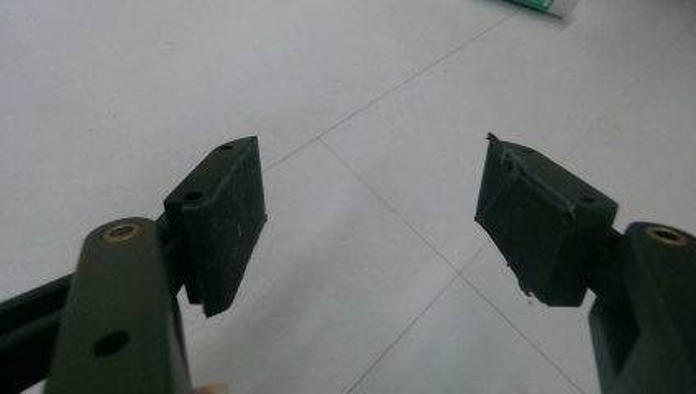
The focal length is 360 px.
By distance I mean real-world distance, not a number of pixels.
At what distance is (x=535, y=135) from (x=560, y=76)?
2.29 inches

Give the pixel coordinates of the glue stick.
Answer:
(542,5)

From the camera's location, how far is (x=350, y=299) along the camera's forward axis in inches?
5.62

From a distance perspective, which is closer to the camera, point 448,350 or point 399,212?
point 448,350

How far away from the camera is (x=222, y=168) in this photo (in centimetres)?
9.0

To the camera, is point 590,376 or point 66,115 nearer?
point 590,376

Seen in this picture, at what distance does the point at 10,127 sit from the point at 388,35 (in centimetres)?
20.5

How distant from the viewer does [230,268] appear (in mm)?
89

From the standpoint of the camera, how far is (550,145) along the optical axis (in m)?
0.196

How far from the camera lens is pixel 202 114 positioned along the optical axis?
7.07 inches

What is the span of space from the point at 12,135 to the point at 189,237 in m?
0.149

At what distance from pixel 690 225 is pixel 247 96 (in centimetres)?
23.8

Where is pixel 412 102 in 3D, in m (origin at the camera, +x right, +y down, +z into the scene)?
(0.036, -0.053, 0.200)

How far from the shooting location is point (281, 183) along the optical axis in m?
0.165

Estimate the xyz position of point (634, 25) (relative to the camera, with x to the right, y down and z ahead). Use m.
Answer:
(0.213, -0.128, 0.264)

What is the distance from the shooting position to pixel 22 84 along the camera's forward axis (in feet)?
0.576

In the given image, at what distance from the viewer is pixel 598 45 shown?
0.247 metres

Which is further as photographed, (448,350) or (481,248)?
(481,248)
